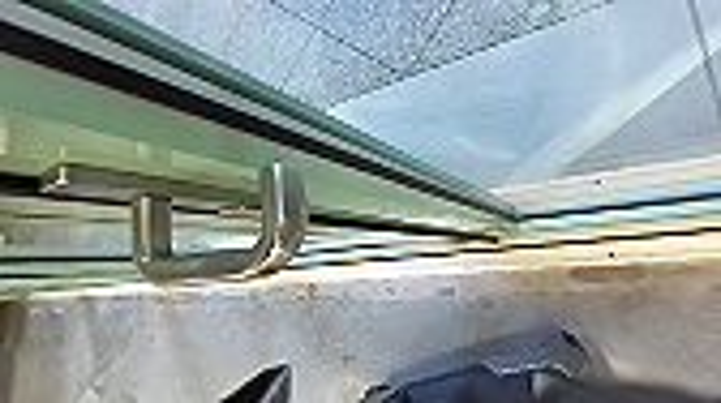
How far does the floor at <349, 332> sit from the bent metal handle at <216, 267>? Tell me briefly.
Looks like 1.258 meters.

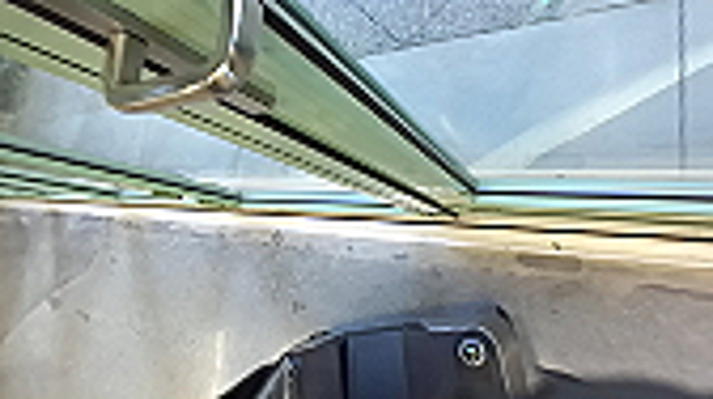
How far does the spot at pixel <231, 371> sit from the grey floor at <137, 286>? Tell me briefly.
Looks like 0.751 meters.

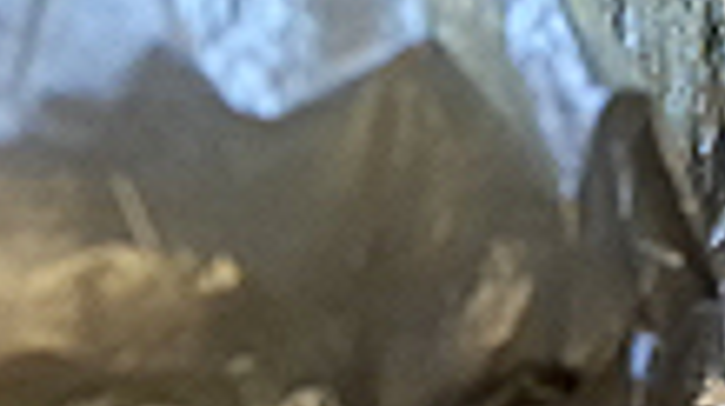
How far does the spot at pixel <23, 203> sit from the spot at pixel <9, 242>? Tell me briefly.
Looks like 0.005 meters.

